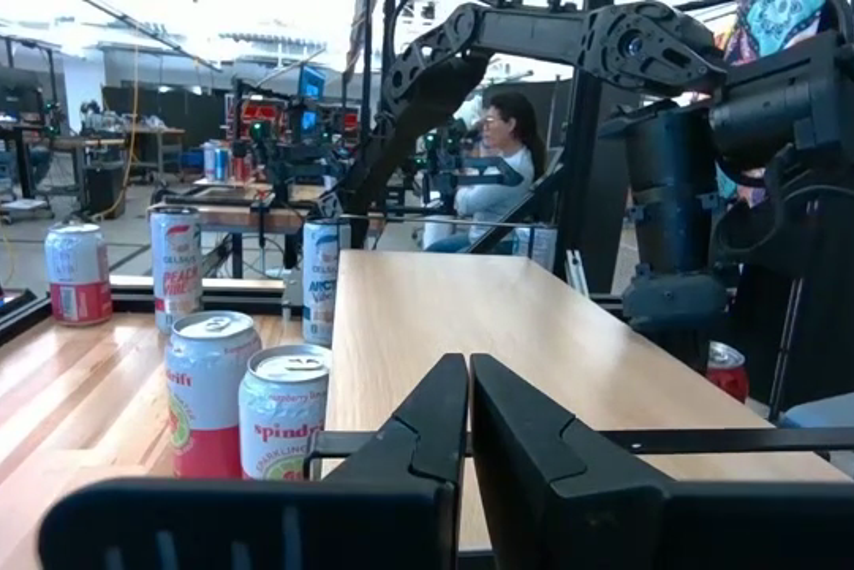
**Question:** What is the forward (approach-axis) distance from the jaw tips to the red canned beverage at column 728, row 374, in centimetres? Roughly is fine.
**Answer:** 23

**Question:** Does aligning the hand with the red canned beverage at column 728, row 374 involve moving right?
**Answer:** yes

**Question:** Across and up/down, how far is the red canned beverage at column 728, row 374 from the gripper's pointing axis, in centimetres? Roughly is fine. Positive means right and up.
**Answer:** (21, -13)

